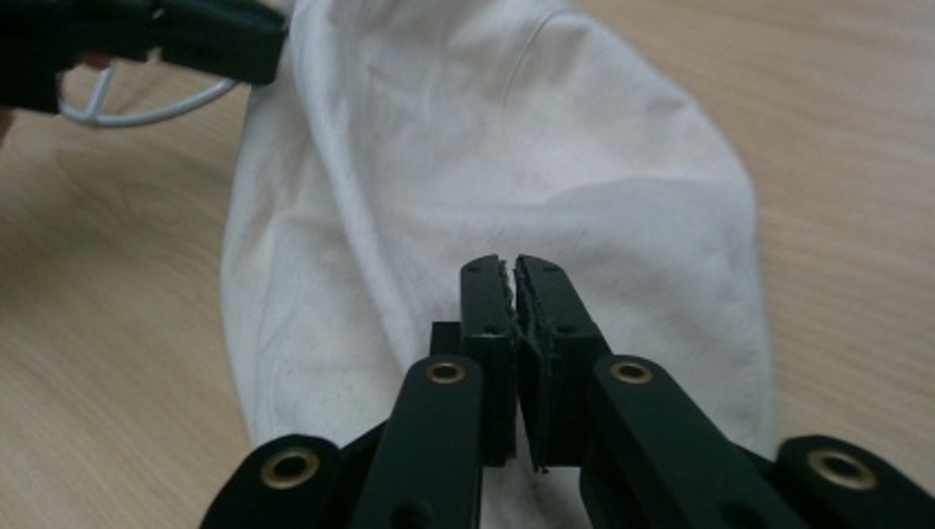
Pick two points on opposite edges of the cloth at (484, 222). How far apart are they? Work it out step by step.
Actual size ~ 19.4 cm
Endpoints: (231, 218), (753, 228)
Size in the image = sqrt((753 - 231)**2 + (228 - 218)**2) = 522 px
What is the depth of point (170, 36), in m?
0.160
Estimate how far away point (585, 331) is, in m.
0.079
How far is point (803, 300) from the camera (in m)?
0.171
